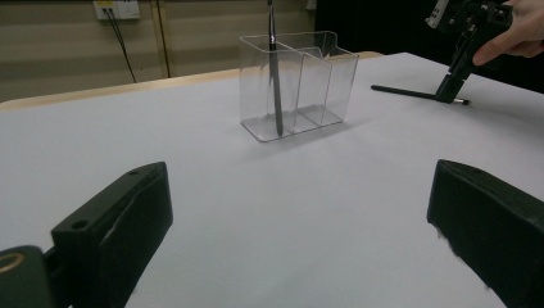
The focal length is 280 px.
<question>the holder, width
(in centimeters)</question>
<answer>13.1 centimeters.</answer>
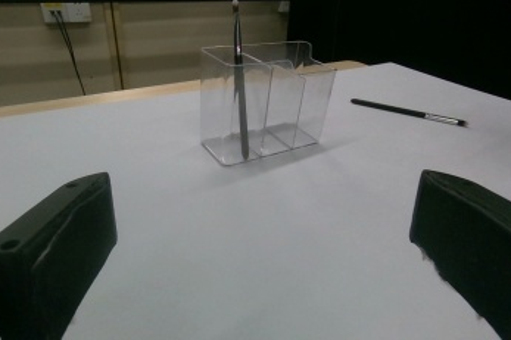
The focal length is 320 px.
<question>the organiser, width
(in centimeters)</question>
<answer>13.2 centimeters.</answer>
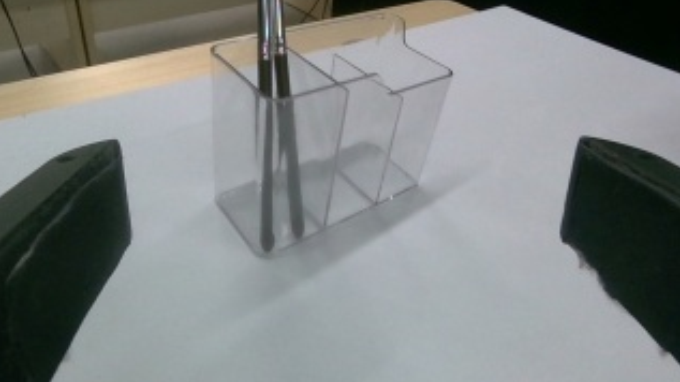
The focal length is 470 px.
<question>the organizer, width
(in centimeters)</question>
<answer>13.3 centimeters.</answer>
